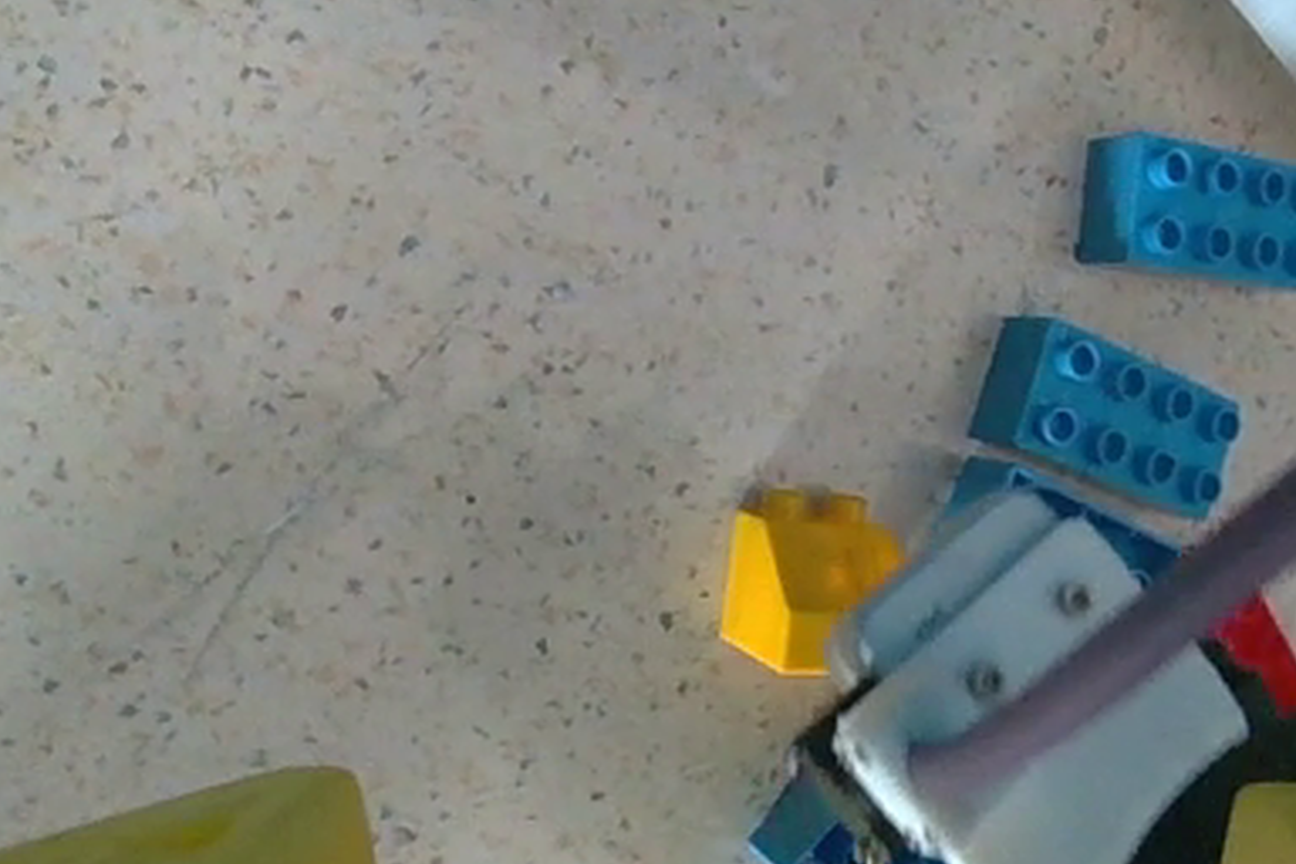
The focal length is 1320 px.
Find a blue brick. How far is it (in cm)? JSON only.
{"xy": [1169, 207], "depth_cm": 31.7}
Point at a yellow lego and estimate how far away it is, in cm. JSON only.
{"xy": [811, 555], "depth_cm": 27.8}
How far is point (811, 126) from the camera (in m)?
0.296
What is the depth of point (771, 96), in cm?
29.1
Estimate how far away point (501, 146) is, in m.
0.266
